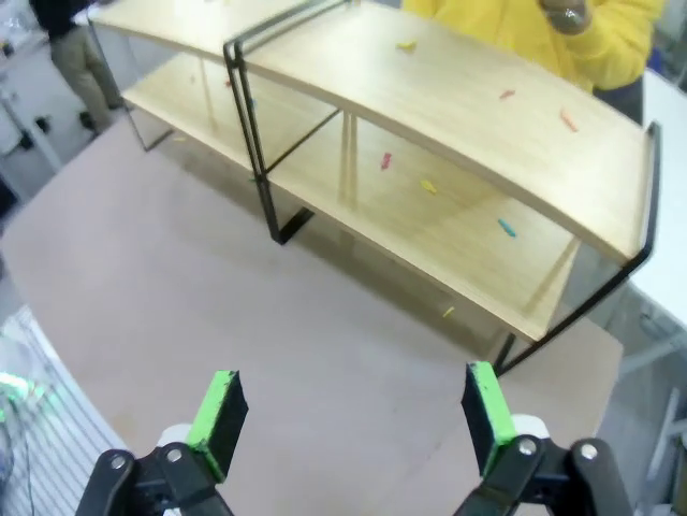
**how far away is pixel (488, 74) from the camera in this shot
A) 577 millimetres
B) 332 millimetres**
B)

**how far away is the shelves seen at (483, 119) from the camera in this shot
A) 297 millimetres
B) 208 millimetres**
A)

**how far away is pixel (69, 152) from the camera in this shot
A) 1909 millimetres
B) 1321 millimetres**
A)

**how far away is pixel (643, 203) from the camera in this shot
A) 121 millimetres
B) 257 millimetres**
B)

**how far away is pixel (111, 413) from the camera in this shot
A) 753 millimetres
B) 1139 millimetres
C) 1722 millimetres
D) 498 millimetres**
D)

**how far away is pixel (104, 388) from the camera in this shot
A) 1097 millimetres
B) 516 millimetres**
B)

